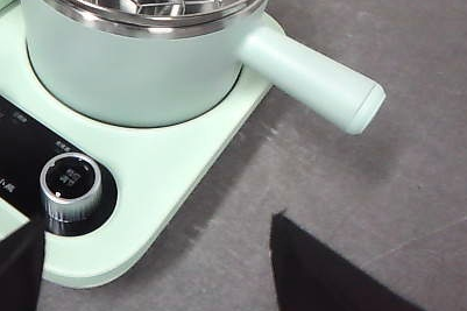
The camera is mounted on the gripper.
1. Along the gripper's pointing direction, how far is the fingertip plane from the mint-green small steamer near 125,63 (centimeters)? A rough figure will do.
17 cm
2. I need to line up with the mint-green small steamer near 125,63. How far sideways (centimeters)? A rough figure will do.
left by 2 cm
